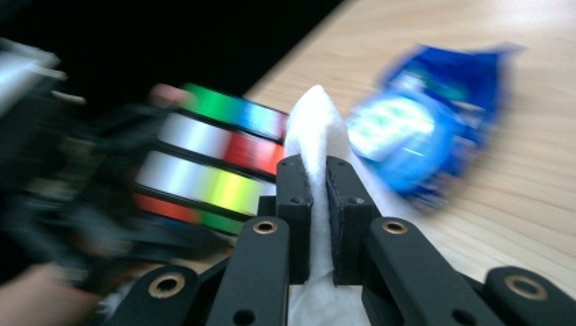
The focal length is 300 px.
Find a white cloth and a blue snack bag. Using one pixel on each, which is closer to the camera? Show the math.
White cloth: at (325, 304), depth: about 8.3 cm
Blue snack bag: at (423, 124), depth: about 23.5 cm
Compare the depths: 8.3 < 23.5
Closer to the camera: white cloth
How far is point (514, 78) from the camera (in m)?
0.248
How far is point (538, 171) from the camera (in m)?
0.188
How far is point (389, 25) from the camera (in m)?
0.439
